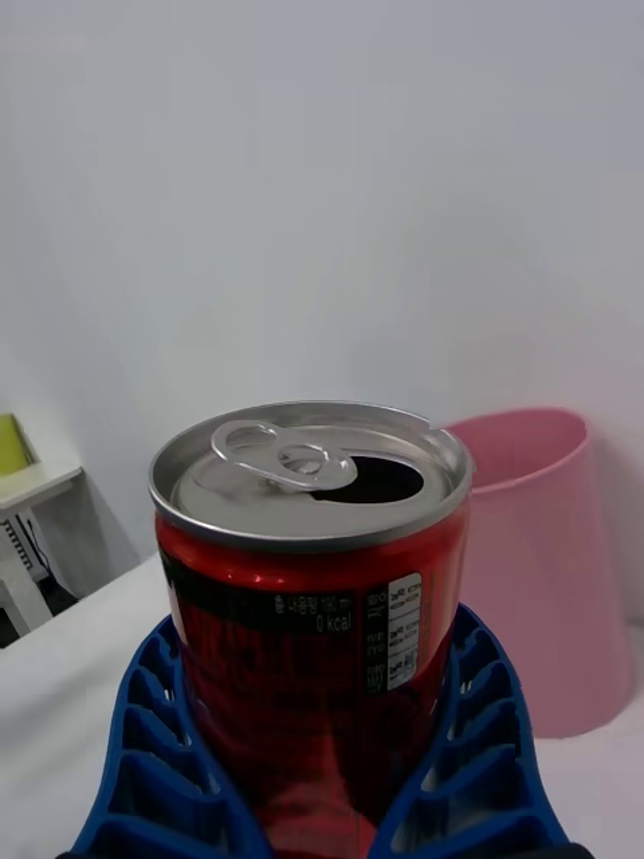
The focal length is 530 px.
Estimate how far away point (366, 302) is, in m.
0.561
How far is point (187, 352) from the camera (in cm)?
88.6
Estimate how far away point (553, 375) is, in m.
0.449
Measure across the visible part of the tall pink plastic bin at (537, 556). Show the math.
Real span ≈ 26.3 cm
Edge pixels: (506, 412), (566, 735)
Span in pixels = √((566 - 506)² + (735 - 412)²) = 329 px
